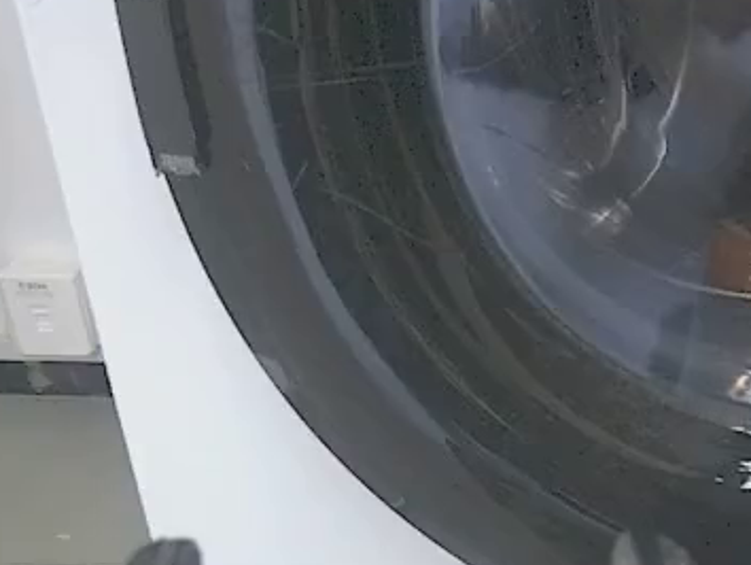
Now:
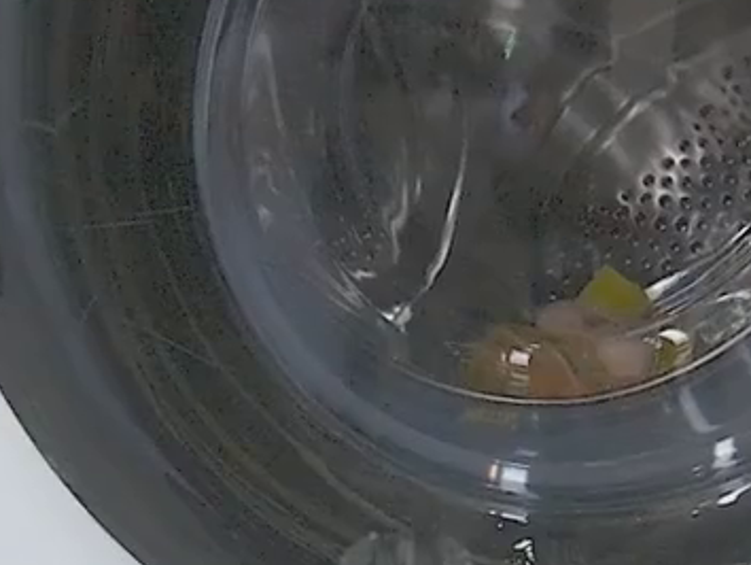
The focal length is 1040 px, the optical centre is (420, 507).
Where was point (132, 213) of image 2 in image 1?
[350, 68]
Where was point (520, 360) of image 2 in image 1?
out of view
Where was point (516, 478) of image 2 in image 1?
out of view
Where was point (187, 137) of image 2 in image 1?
out of view
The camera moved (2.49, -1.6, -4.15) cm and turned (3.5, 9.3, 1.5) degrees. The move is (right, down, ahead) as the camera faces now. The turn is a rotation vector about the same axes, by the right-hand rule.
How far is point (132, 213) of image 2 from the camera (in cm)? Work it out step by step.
In image 1: (350, 68)
Lens distortion: small
Without the rotation = (350, 68) rotated by (-3.5, -9.3, -1.5) degrees = (170, 135)
Disparity in y = 135 - 213 = -78 px
Pixels from centre = 135 - 507 = -372 px
Depth = (focal length * move down - pixels from centre * move ahead) / disparity = (1040 * (-1.6) - (-372) * (-4.15)) / (-78) = (-1664 - 1543.8) / (-78) = -3207.8 / (-78) = 41.1 cm
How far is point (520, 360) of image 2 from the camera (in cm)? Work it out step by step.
In image 1: out of view, so can't triangulate
Estimated depth ≈ 48.1 cm
